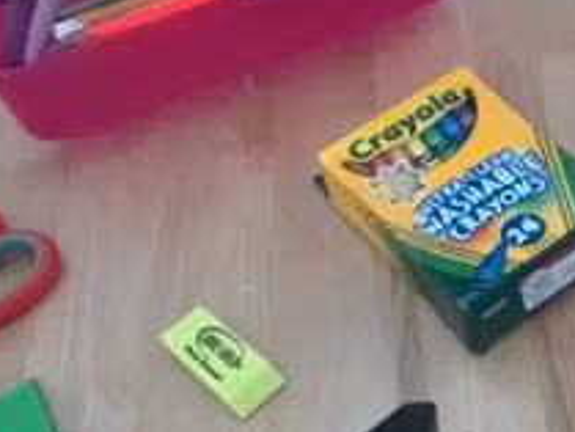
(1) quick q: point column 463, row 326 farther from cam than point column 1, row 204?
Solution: No.
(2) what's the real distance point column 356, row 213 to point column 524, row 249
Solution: 3.0 inches.
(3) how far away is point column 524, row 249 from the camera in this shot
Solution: 11.4 inches.
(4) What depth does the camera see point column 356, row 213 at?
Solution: 13.5 inches.
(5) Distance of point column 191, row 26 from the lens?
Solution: 15.9 inches.
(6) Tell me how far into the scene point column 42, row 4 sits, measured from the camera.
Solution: 16.2 inches.
